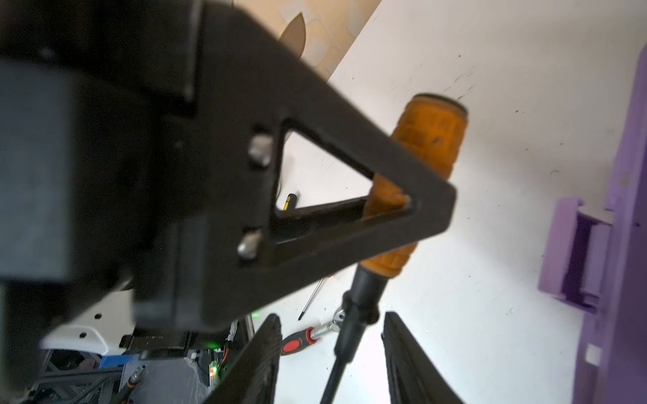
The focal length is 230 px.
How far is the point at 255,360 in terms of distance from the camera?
2.62 inches

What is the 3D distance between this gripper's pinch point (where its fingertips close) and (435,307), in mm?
158

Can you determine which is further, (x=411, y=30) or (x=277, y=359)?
(x=411, y=30)

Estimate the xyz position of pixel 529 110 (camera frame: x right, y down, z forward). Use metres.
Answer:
(0.190, -0.078, 0.218)

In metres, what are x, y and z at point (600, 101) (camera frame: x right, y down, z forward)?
(0.221, -0.073, 0.186)

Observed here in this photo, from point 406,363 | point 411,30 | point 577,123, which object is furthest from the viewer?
point 411,30

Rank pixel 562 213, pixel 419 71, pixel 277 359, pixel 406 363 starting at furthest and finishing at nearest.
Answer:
pixel 419 71, pixel 562 213, pixel 277 359, pixel 406 363

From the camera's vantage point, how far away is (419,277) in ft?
0.75

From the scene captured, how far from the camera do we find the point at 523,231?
18.8cm

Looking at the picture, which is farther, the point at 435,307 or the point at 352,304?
the point at 435,307

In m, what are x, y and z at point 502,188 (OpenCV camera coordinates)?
(0.158, -0.007, 0.209)

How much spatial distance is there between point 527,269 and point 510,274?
1.1 cm

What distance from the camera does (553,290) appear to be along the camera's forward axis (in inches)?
4.35

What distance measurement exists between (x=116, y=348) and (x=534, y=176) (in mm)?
453

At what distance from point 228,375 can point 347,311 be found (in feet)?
0.15

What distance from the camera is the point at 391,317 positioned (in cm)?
8.7

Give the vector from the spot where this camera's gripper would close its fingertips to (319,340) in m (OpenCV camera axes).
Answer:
(-0.014, 0.116, 0.185)

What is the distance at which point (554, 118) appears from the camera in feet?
0.67

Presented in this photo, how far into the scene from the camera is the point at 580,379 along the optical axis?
14.0cm

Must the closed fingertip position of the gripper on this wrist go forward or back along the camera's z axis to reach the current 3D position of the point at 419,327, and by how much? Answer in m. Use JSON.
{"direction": "forward", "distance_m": 0.119}

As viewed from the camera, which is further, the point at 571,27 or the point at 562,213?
the point at 571,27

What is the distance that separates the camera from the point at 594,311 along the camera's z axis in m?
0.11

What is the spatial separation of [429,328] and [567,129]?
20.2 cm

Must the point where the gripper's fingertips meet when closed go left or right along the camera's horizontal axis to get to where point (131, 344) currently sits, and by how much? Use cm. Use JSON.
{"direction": "left", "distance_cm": 22.9}

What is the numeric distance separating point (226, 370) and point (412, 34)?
585mm

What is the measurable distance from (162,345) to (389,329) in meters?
0.34

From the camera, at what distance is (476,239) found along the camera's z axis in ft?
0.68
